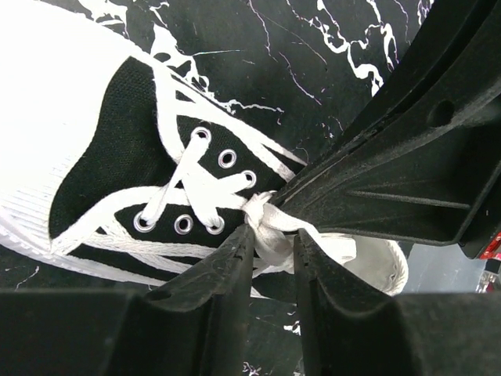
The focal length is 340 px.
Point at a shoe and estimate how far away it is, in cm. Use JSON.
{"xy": [109, 168], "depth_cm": 12.4}
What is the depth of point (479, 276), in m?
0.690
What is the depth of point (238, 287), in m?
0.106
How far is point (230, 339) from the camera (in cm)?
9.1
